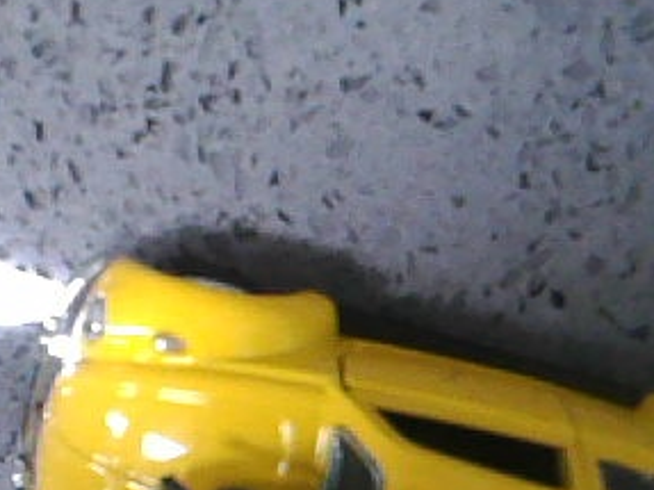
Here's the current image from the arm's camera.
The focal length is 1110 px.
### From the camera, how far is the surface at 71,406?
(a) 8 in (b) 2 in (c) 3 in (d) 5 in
(d) 5 in

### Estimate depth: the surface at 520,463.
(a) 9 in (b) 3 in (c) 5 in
(c) 5 in

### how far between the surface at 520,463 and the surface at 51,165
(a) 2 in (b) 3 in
(b) 3 in

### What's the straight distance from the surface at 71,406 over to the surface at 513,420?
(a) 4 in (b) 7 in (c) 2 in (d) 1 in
(c) 2 in

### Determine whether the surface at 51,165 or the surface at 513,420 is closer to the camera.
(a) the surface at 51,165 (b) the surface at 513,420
(b) the surface at 513,420

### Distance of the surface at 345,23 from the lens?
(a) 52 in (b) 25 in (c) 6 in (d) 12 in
(c) 6 in

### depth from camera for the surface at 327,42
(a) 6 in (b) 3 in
(a) 6 in

